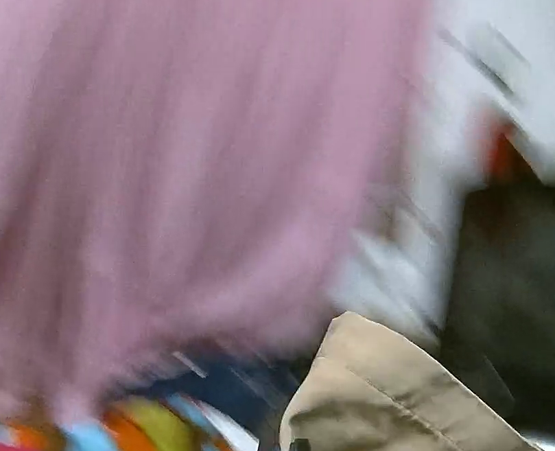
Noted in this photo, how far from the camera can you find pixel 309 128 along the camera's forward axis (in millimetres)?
1398

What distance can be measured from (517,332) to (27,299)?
962mm

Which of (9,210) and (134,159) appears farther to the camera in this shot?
(134,159)

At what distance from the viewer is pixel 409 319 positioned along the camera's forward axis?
106.7 cm

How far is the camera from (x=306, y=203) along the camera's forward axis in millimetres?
1401

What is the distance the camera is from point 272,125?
1.286m

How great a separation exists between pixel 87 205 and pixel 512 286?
891 mm

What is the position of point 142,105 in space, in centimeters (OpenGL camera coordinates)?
(-32.1, 29.8, -118.8)

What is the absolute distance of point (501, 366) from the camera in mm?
674

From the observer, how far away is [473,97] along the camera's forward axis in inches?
64.27

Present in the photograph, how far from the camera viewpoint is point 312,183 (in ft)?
4.638

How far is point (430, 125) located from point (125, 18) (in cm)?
96.3

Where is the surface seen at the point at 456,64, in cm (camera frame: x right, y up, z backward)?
(59.3, 56.8, -161.2)

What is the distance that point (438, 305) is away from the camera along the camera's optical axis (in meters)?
0.775

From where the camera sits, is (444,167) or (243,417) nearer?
(243,417)

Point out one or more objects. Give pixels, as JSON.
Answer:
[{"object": "beige sleeve cuff", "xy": [403, 410]}]

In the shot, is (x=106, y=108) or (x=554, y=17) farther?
(x=554, y=17)

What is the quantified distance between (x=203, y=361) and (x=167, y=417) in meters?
0.331
